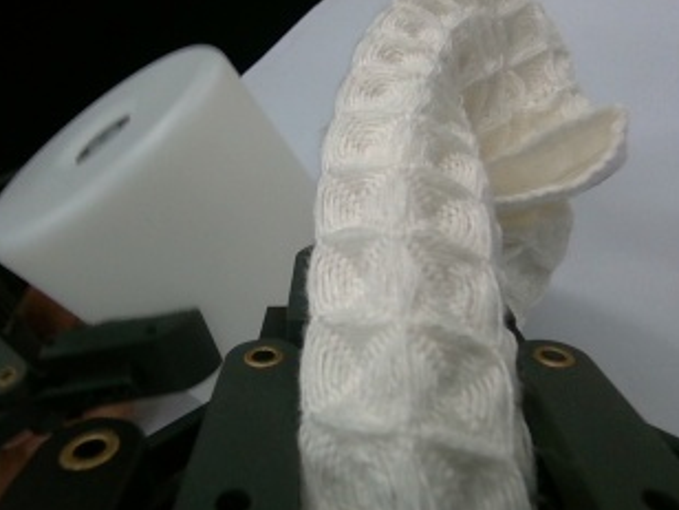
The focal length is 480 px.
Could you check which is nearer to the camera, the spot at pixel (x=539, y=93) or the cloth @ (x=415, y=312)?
The cloth @ (x=415, y=312)
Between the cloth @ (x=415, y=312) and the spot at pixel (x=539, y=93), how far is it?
Approx. 68 millimeters
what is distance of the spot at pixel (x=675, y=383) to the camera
Approx. 135 millimeters
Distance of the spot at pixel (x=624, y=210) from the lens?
Approx. 178 millimeters
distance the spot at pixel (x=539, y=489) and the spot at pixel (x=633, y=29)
Approx. 260 millimeters
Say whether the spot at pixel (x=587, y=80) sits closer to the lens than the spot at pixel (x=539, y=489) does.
No
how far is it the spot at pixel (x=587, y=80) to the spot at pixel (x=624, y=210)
Approx. 90 millimeters
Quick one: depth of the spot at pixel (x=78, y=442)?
Approx. 62 millimeters
